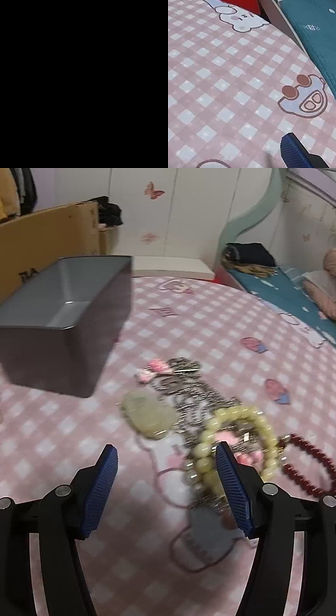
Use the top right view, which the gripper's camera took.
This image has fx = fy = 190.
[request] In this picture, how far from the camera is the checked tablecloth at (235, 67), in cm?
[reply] 20.3 cm
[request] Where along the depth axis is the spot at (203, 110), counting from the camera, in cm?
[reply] 16.2 cm
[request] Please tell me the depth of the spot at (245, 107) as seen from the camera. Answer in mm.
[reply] 172 mm
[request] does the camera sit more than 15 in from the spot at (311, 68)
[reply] no
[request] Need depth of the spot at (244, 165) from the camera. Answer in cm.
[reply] 13.6 cm
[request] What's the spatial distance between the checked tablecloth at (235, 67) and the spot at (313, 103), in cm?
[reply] 9.1 cm
